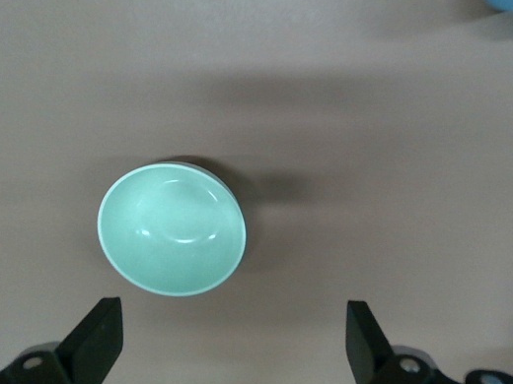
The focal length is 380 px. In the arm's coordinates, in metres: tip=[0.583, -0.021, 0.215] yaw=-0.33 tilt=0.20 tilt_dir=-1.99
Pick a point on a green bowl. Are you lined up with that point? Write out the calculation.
Green bowl: at (172, 224)
Going straight down, the gripper lands at: (253, 160)
Error right in the image: about -0.085 m
Error up in the image: about -0.066 m
Image right, in the arm's axes = (cos(yaw), sin(yaw)) = (cos(-0.33), sin(-0.33)) = (0.946, -0.324)
Image up, in the arm's axes = (-sin(yaw), cos(yaw)) = (0.324, 0.946)
Move = error right * image right + error up * image up = -0.085 * (0.946, -0.324) + (-0.066) * (0.324, 0.946) = (-0.102, -0.035) m
Target = tip + move = (0.583, -0.021) + (-0.102, -0.035) = (0.481, -0.056) m
Distance to move = sqrt((-0.102)^2 + (-0.035)^2) = 0.108 m
Lined up (within 0.02 m)? 0.108 >= 0.02, so no
